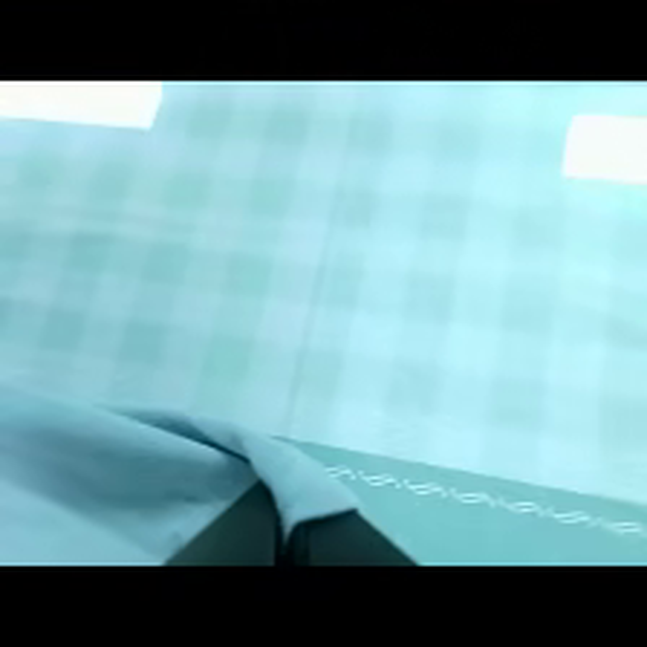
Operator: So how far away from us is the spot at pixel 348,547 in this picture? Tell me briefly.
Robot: It's about 139 millimetres away.
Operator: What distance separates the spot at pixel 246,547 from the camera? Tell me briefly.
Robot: Estimated at 139 millimetres.
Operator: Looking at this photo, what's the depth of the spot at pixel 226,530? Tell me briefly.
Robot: Its depth is about 148 millimetres.
